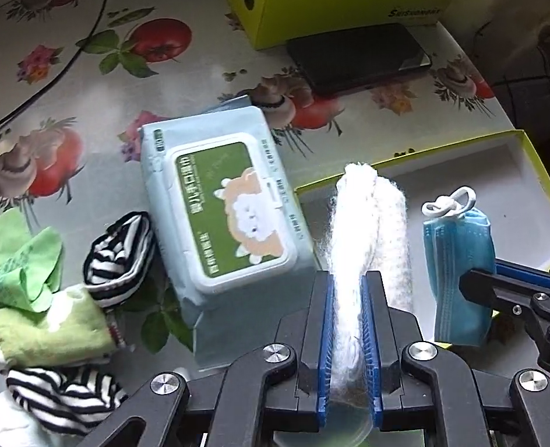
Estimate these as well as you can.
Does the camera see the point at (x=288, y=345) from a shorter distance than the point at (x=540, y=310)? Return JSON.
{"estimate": true}
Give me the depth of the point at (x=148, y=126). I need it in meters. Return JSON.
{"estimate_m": 0.235}
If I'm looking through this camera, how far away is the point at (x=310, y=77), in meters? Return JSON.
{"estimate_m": 0.328}
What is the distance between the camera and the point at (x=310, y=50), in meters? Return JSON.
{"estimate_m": 0.339}
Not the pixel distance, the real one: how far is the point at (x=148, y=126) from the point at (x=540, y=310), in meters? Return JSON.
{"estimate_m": 0.255}
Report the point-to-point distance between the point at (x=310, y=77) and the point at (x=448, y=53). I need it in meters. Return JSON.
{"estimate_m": 0.218}
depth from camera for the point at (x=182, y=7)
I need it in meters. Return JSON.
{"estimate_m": 0.346}
